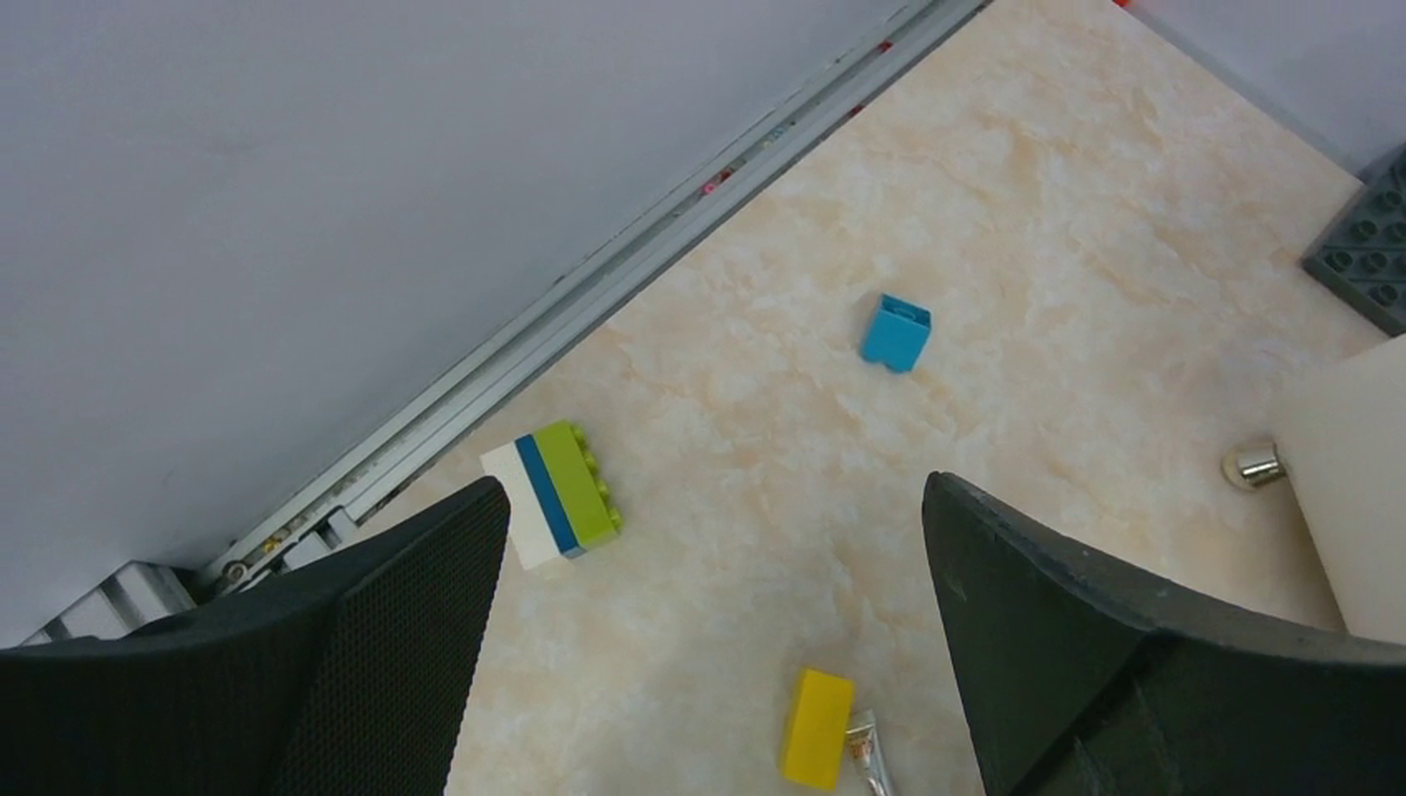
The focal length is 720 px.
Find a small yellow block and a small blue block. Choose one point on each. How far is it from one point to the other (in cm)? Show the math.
Small yellow block: pixel (813, 747), depth ≈ 33.4 cm
Small blue block: pixel (901, 327), depth ≈ 39.7 cm
Difference in the image plane ≈ 21.1 cm
Depth difference = 39.7 - 33.4 = 6.3 cm
Distance = √(difference in the image plane² + depth difference²) = √(21.1² + 6.3²) = 22.0 cm
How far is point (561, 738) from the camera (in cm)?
35.3
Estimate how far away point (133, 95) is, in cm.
20.8
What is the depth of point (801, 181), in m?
0.458
